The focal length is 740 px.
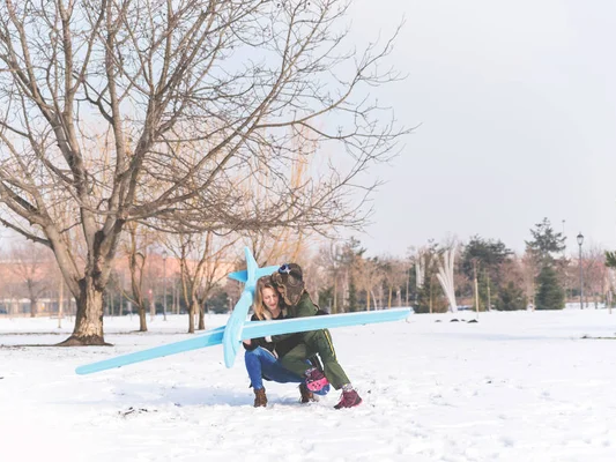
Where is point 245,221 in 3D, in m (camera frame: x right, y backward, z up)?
(-1.23, -14.43, 0.19)

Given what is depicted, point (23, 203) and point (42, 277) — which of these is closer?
point (23, 203)

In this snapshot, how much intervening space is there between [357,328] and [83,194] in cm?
1306

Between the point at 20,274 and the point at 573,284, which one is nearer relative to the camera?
the point at 20,274

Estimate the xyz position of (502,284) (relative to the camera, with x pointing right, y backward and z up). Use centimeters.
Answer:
(1631, -6185, -452)

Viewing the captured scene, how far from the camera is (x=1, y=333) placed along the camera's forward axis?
95.9 ft

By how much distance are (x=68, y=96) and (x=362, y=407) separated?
11.4 meters

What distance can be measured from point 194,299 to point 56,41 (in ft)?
52.5

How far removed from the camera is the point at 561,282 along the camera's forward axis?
59.9 m

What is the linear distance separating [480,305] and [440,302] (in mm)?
7705

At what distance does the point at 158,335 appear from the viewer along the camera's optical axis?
22872 mm

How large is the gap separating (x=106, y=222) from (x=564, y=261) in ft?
191

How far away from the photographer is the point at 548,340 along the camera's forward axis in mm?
15301

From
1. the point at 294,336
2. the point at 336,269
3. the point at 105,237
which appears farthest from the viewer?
the point at 336,269

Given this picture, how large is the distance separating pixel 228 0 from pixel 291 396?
8.84 metres

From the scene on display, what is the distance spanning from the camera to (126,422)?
223 inches

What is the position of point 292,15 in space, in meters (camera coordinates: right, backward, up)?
(-0.28, -13.62, 3.99)

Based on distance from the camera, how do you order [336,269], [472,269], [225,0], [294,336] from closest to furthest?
[294,336]
[225,0]
[336,269]
[472,269]

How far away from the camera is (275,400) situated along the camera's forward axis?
260 inches

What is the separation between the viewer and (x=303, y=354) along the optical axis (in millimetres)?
5848

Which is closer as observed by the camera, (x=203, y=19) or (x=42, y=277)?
(x=203, y=19)

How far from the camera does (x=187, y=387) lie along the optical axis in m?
7.83

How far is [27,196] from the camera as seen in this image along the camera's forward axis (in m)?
15.9
